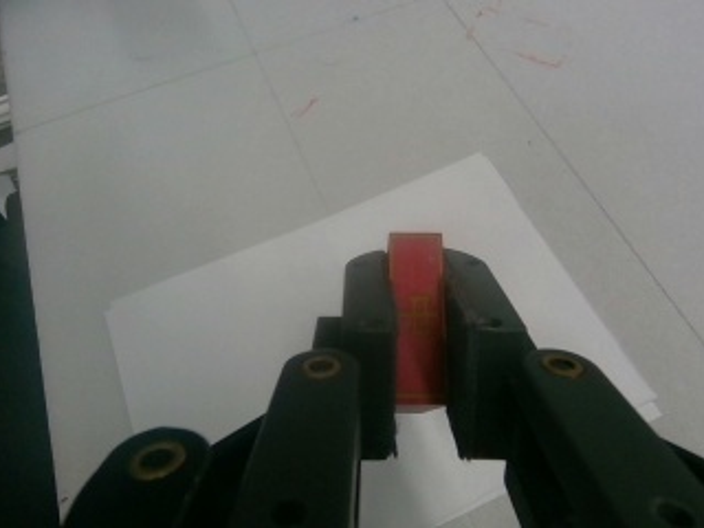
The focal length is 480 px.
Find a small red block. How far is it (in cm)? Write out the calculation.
Location: (414, 320)
Edge pixels: (415, 233), (420, 407)
Apparent span = √((420 - 415)² + (407 - 233)²) = 174 px
True span ≈ 3.5 cm
Depth = focal length · true span / apparent span = 480 · 3.5 / 174 = 9.7 cm
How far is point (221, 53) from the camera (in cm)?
21.2
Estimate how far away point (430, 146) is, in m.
0.188
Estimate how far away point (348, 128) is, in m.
0.193
